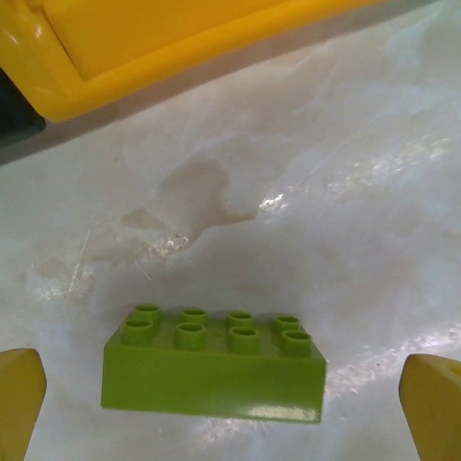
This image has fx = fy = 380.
- Tell me: which way should the gripper move sideways to avoid the orange bin at 158,38, left or right? Return JSON.
- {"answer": "right"}
- Which vertical image direction should the gripper follow to line up with the orange bin at 158,38? Return JSON.
- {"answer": "up"}
- Image-space vertical direction needed to move the orange bin at 158,38 onto the yellow-green brick at 211,370: up or down? Return JSON.
- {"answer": "down"}
